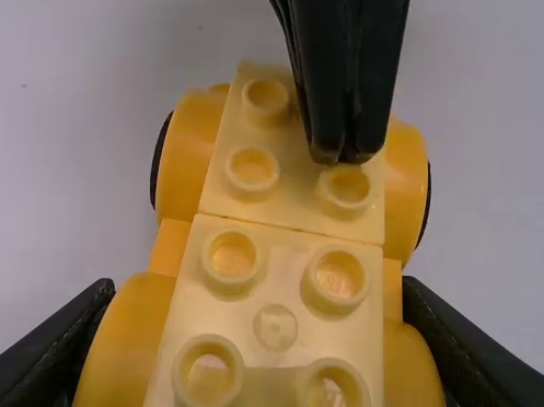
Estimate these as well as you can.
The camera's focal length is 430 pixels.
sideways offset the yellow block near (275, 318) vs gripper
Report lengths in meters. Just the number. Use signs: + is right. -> 0.004
